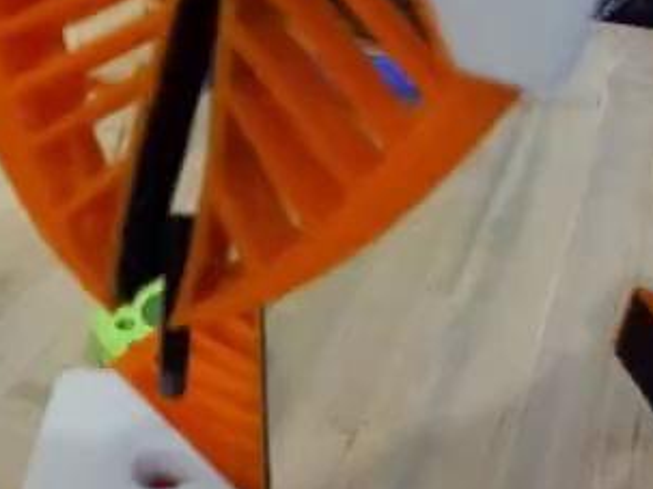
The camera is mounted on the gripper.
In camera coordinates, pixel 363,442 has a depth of 37 centimetres.
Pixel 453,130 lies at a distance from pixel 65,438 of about 7 centimetres.
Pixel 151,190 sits 13 centimetres from the camera.
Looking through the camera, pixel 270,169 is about 12 centimetres away.
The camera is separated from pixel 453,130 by 10 centimetres.
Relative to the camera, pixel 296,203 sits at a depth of 12 centimetres.
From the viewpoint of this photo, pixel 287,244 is 12 centimetres away.
